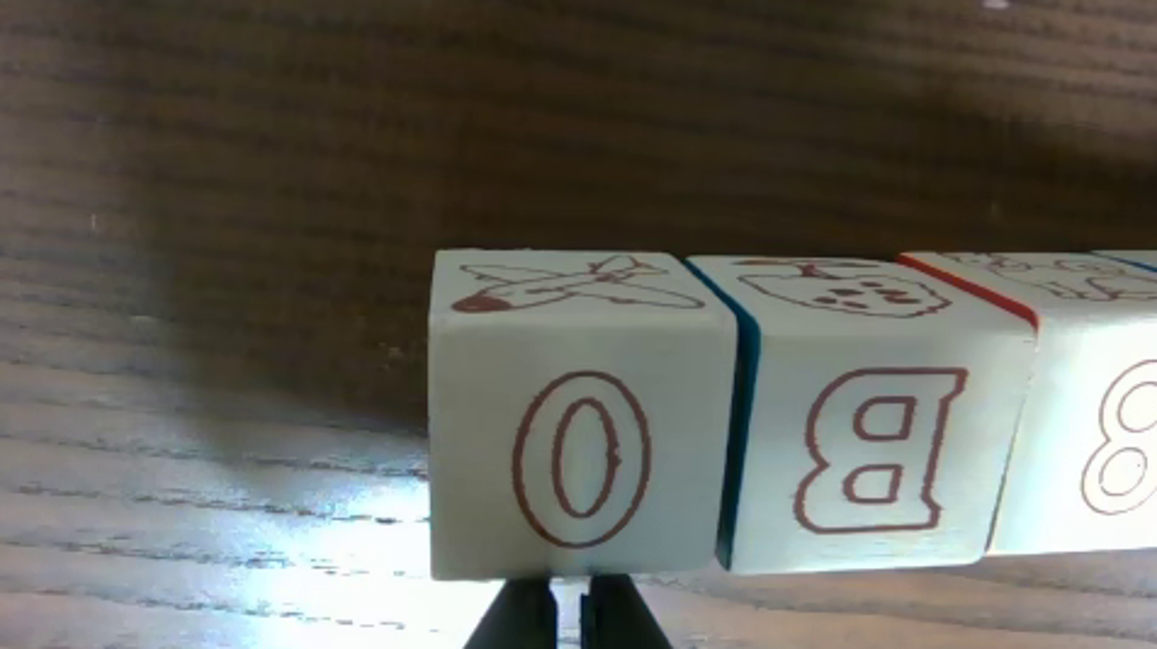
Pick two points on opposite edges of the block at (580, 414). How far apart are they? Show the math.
Real size ≈ 2.9 cm
Edge pixels: (431, 414), (727, 414)
Size in the image = 727 - 431 = 296 px
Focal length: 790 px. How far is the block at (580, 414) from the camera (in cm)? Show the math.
Distance from the camera = focal length · real size / size in the image = 790 · 2.9 / 296 = 7.7 cm
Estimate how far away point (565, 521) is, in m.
0.079
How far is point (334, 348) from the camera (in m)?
0.103
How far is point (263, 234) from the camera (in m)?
0.097
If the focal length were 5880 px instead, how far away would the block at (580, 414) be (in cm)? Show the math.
Distance from the camera = focal length · real size / size in the image = 5880 · 2.9 / 296 = 57.6 cm
